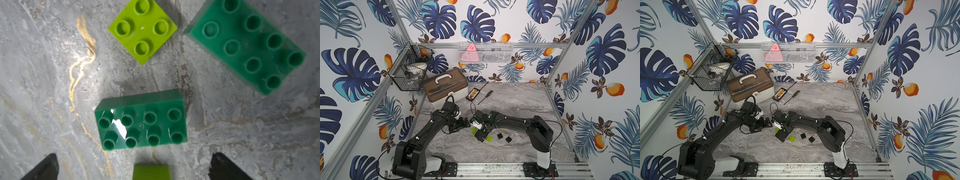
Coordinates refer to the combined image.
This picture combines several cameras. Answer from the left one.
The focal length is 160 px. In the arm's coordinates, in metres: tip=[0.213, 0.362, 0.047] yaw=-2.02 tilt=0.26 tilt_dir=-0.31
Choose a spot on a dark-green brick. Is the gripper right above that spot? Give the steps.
Dark-green brick: at (141, 120)
Going straight down, the gripper lands at: (138, 146)
Offset right in the picture: about 0.002 m
Offset up in the picture: about 0.018 m
Picture right, in the arm's axes = (cos(yaw), sin(yaw)) = (cos(-2.02), sin(-2.02)) = (-0.434, -0.901)
Picture up, in the arm's axes = (-sin(yaw), cos(yaw)) = (0.901, -0.434)
Move = offset right * picture right + offset up * picture up = 0.002 * (-0.434, -0.901) + 0.018 * (0.901, -0.434) = (0.015, -0.010) m
Goal = tip + move = (0.213, 0.362) + (0.015, -0.010) = (0.228, 0.352) m
Length of the move = sqrt(0.015^2 + (-0.010)^2) = 0.018 m
Lined up (within 0.02 m)? 0.018 < 0.02, so yes
